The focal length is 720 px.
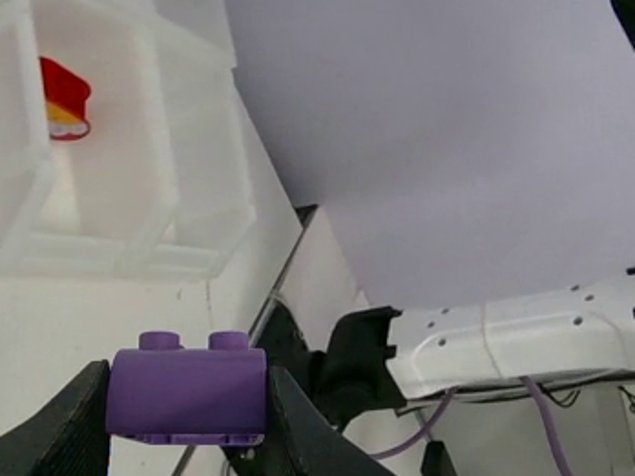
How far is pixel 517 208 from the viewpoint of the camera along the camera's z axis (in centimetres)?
85.6

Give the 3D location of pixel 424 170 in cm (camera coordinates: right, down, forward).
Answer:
(11.9, -7.6, 85.2)

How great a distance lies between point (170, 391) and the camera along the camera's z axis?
0.438ft

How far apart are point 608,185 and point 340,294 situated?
12.62 inches

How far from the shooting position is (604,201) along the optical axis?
829 millimetres

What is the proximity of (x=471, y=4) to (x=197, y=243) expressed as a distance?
365 mm

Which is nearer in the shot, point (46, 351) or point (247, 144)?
point (46, 351)

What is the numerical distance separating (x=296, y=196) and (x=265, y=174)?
3.70 inches

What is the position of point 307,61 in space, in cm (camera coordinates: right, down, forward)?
(-1.3, -19.3, 80.4)

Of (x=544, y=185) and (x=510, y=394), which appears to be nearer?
(x=544, y=185)

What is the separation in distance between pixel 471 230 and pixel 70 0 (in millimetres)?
565

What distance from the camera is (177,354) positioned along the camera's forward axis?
5.46 inches

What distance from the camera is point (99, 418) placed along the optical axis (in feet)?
0.393

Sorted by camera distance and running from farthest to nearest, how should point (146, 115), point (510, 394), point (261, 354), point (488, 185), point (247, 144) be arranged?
point (510, 394), point (488, 185), point (247, 144), point (146, 115), point (261, 354)

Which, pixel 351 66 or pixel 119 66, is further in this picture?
pixel 351 66

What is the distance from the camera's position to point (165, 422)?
0.428ft

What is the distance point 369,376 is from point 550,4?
0.399 m

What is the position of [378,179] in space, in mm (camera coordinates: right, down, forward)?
(69, -68, 869)

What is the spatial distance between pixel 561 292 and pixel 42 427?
1.704 feet

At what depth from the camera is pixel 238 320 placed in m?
0.687

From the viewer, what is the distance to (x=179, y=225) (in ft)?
2.031

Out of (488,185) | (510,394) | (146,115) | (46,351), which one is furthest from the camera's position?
(510,394)

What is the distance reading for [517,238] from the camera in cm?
87.5
